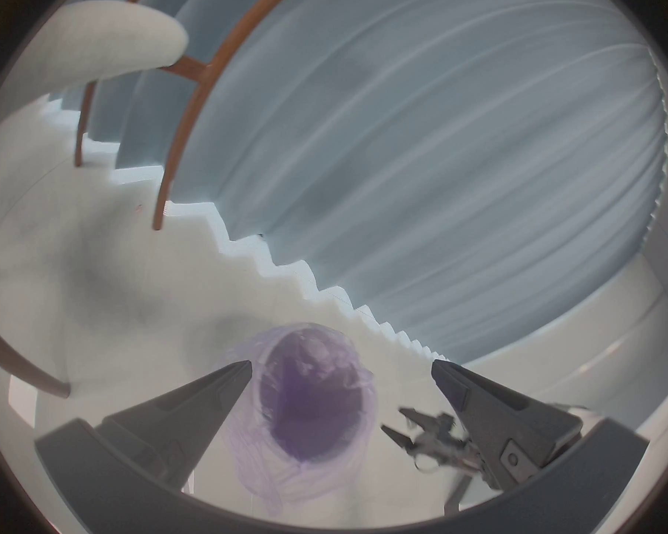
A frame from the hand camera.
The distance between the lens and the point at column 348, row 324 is 80.6 centimetres.
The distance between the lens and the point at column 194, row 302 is 39.3 centimetres.
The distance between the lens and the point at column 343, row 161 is 46.0 centimetres.
